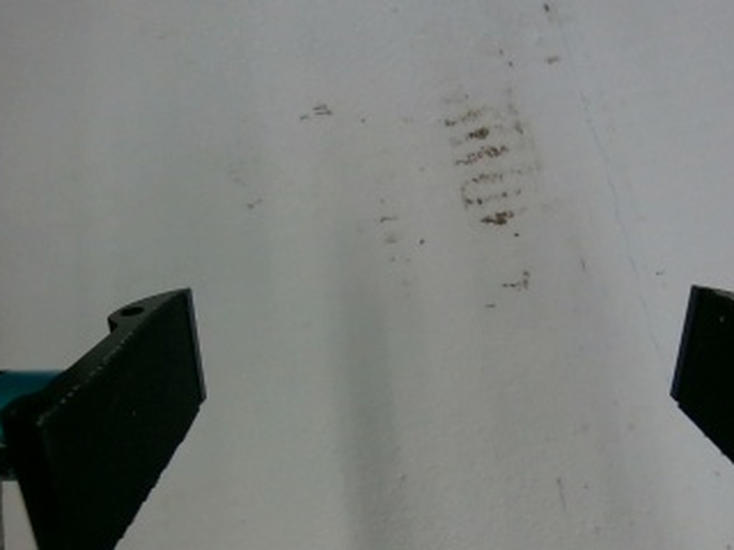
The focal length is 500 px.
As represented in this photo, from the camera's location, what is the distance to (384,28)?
0.26 m

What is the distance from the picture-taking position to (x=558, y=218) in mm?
245

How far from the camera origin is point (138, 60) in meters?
0.25

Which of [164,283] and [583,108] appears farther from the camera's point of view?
[583,108]

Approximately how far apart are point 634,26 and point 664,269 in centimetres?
13.6

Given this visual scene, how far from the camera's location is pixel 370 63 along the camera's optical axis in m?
0.26

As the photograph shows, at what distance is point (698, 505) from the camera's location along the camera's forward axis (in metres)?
0.22

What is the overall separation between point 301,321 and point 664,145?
20.7cm

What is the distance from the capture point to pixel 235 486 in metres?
0.22

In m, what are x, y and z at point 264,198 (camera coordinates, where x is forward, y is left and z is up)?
(0.242, 0.049, 0.037)

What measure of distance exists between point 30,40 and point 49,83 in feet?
0.09

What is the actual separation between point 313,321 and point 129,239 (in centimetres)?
9.5

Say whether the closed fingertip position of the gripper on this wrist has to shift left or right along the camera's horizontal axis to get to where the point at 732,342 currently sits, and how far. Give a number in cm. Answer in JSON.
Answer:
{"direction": "right", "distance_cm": 4.8}

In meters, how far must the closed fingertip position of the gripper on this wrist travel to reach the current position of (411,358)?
0.12

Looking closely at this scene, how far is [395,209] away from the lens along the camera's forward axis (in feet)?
0.80

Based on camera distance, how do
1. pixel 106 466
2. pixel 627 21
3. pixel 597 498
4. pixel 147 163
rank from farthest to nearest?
1. pixel 627 21
2. pixel 147 163
3. pixel 597 498
4. pixel 106 466

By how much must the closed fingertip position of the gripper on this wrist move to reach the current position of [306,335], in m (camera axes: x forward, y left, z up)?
(0.118, 0.040, -0.020)

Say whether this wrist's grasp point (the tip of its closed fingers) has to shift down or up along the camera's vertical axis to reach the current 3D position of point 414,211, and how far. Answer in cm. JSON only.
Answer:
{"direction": "up", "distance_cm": 3.9}

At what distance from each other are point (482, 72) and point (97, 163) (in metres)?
0.20

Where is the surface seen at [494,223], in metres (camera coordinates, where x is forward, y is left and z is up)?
(0.243, -0.063, 0.025)

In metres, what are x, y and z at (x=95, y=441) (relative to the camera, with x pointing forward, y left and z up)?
(0.067, 0.036, -0.022)

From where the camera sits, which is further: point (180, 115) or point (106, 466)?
point (180, 115)

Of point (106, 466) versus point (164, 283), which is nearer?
point (106, 466)

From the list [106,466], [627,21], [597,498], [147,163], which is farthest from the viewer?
[627,21]

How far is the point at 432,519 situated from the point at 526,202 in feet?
0.51

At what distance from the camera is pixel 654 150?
25.4 centimetres

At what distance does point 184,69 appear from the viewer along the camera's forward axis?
0.830 feet
